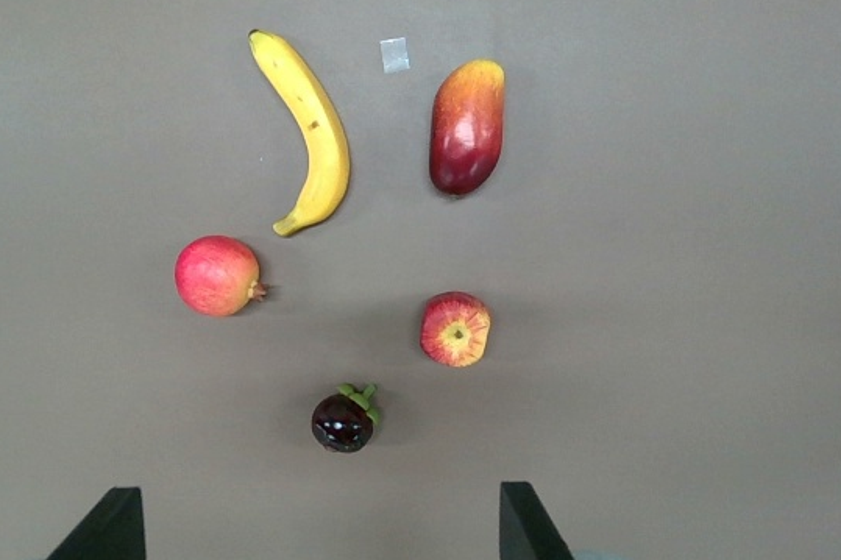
How deep is the apple at (457, 317) relative to the fingertips, in the gripper's pointing direction, in millimeters?
=> About 383 millimeters.
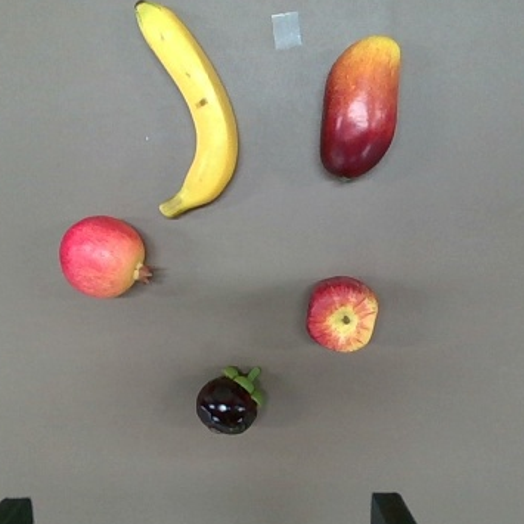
How deep is the apple at (344, 304) relative to the fingertips, in the gripper's pointing direction, in millimeters?
=> About 350 millimeters.
